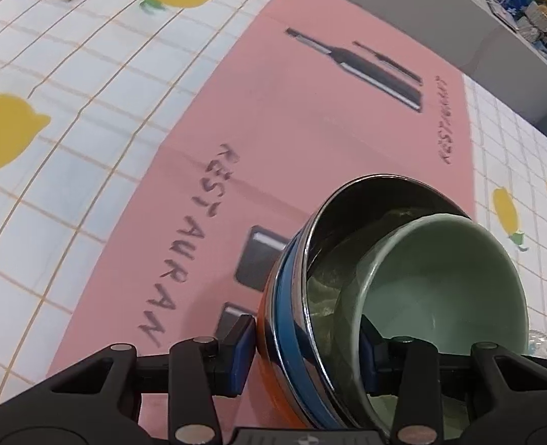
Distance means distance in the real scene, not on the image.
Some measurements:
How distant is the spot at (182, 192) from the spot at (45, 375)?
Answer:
0.146 metres.
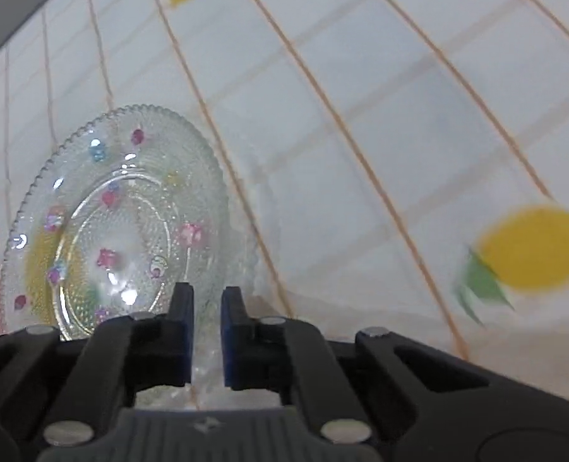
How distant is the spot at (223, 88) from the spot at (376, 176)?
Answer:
0.087 metres.
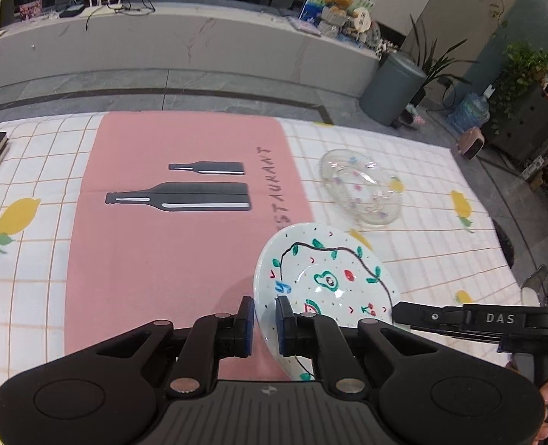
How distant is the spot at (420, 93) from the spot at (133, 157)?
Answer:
1.802 metres.
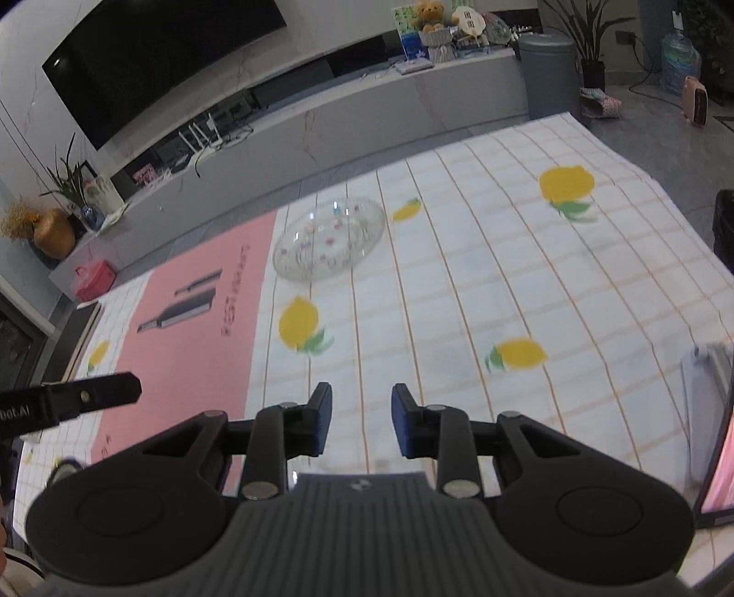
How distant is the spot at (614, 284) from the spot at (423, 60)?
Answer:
1.422 metres.
